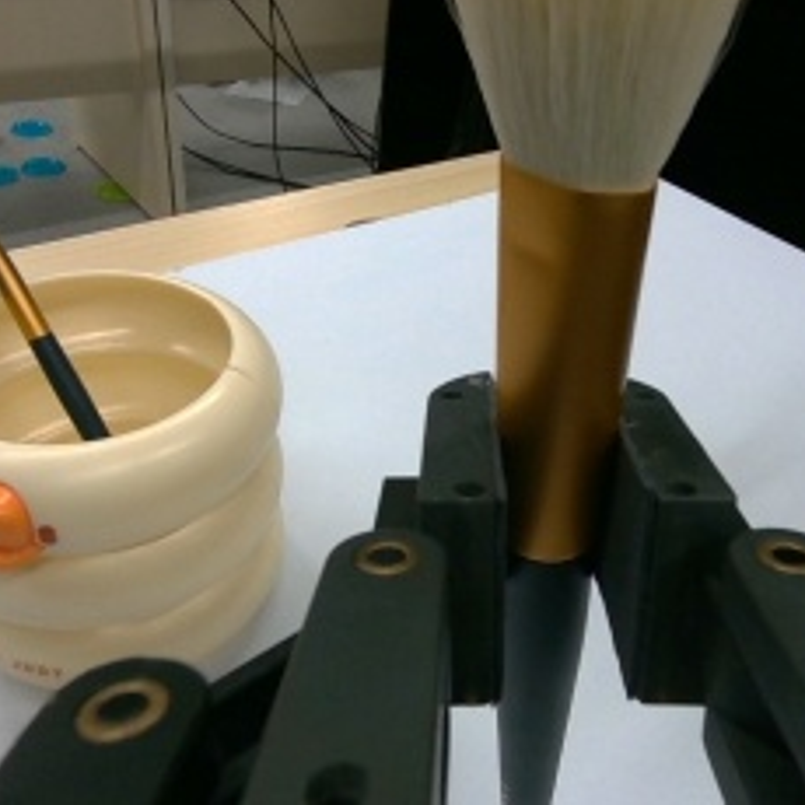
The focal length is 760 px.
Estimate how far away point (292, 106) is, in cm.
170.9
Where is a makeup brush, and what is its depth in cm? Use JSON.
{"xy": [579, 68], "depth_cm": 6.7}
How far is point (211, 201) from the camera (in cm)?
163.3
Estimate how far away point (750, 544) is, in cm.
7.4
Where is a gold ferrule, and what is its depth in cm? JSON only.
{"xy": [575, 236], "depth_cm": 7.6}
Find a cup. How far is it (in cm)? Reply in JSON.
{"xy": [152, 516], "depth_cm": 23.4}
